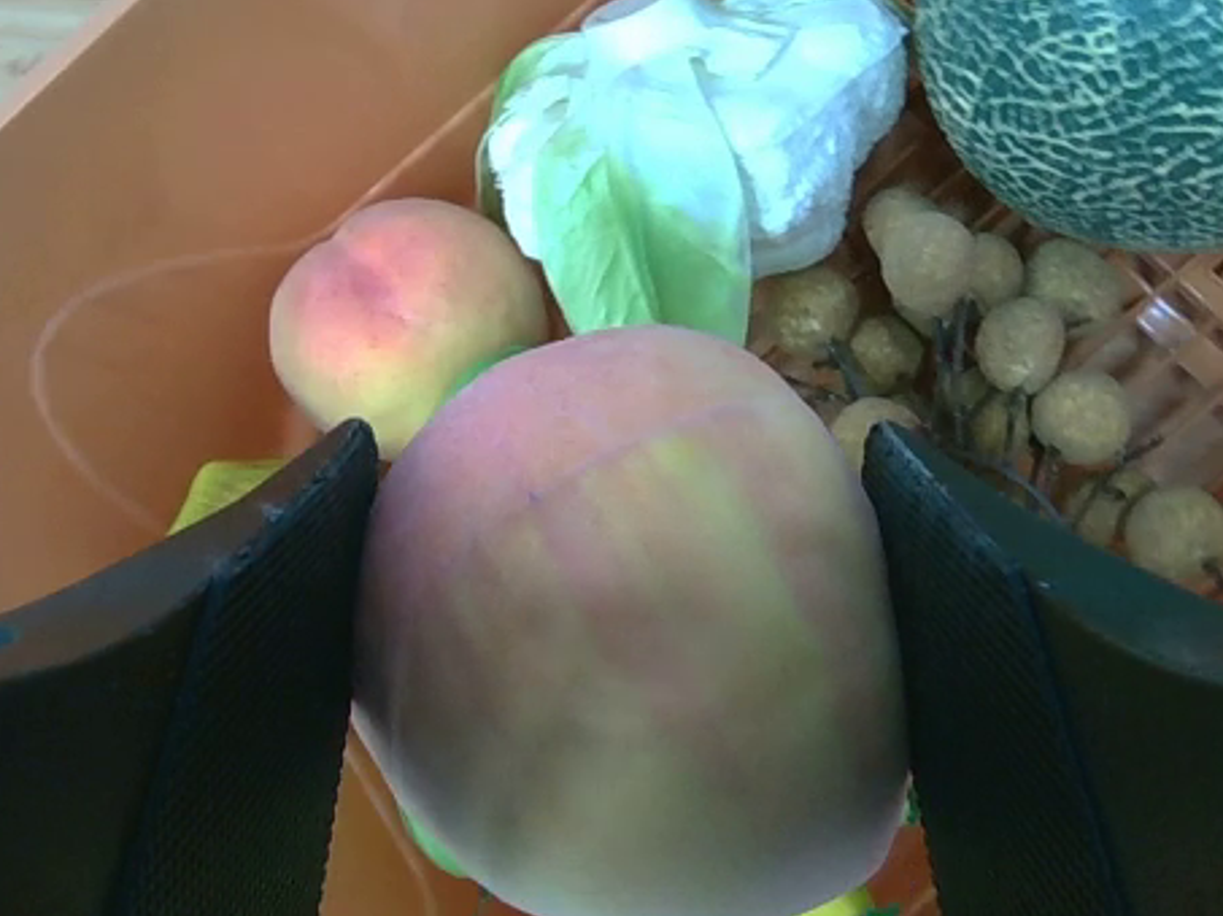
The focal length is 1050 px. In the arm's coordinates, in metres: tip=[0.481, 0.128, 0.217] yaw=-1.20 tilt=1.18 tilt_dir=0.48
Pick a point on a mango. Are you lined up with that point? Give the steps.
Mango: pixel (630, 682)
Spot straight below the gripper: (631, 457)
Offset right in the image: about 0.009 m
Offset up in the image: about -0.029 m
Image right, in the arm's axes = (cos(yaw), sin(yaw)) = (cos(-1.20), sin(-1.20)) = (0.362, -0.932)
Image up, in the arm's axes = (-sin(yaw), cos(yaw)) = (0.932, 0.362)
Move = offset right * image right + offset up * image up = 0.009 * (0.362, -0.932) + (-0.029) * (0.932, 0.362) = (-0.024, -0.019) m
Goal = tip + move = (0.481, 0.128) + (-0.024, -0.019) = (0.457, 0.109) m
Length of the move = sqrt((-0.024)^2 + (-0.019)^2) = 0.031 m
Lined up (within 0.02 m)? 0.031 >= 0.02, so no
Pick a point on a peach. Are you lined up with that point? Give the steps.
Peach: pixel (419, 293)
Spot straight below the gripper: (631, 457)
Offset right in the image: about -0.090 m
Offset up in the image: about 0.066 m
Image right, in the arm's axes = (cos(yaw), sin(yaw)) = (cos(-1.20), sin(-1.20)) = (0.362, -0.932)
Image up, in the arm's axes = (-sin(yaw), cos(yaw)) = (0.932, 0.362)
Move = offset right * image right + offset up * image up = -0.090 * (0.362, -0.932) + 0.066 * (0.932, 0.362) = (0.029, 0.108) m
Goal = tip + move = (0.481, 0.128) + (0.029, 0.108) = (0.510, 0.236) m
Length of the move = sqrt(0.029^2 + 0.108^2) = 0.112 m
Lined up (within 0.02 m)? 0.112 >= 0.02, so no
